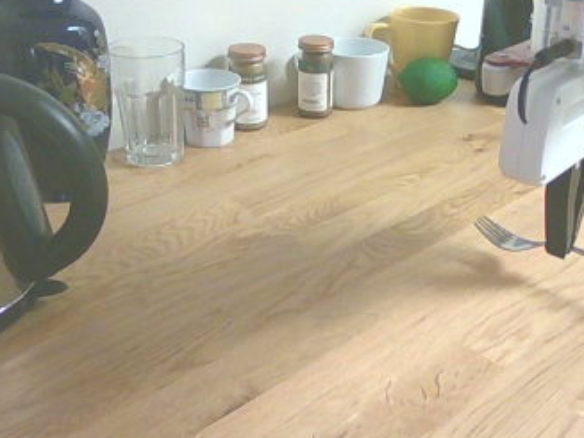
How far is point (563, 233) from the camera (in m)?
0.597
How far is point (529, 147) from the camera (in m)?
0.491
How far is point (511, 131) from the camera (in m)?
0.498
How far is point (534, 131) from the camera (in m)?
0.486
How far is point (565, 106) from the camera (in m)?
0.504
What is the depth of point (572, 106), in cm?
51.4
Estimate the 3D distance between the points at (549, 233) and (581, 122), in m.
0.121
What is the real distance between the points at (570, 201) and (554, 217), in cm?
2.5
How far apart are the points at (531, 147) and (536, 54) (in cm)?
6.5
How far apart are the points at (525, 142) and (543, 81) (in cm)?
4.4
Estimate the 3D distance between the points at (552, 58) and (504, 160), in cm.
8.0
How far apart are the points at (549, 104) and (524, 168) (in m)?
0.050
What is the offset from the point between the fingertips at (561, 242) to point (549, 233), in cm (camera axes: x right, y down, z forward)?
-1.2, -0.8, -0.5
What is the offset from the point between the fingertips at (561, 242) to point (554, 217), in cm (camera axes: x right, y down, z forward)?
-1.1, -2.3, -1.7
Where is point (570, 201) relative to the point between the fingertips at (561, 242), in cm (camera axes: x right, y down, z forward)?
-0.3, -3.8, -3.6
